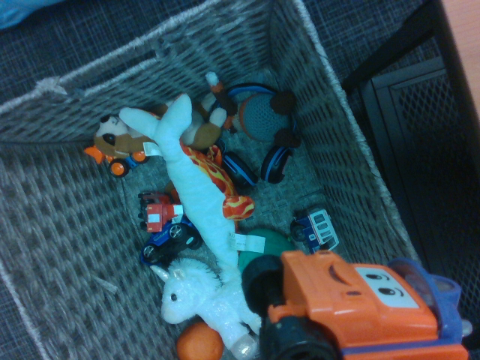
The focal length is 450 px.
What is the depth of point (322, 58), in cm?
38.3
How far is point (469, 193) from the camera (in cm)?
63.8
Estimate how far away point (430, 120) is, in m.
0.627
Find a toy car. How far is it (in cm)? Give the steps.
Position in the image: (312, 226)
Edge pixels: (294, 239), (332, 224)
Apparent size = √((332 − 294)² + (239 − 224)²) = 41 px
Real size ≈ 5.6 cm
Depth = focal length × real size ÷ apparent size = 450 × 5.6 ÷ 41 = 61.5 cm
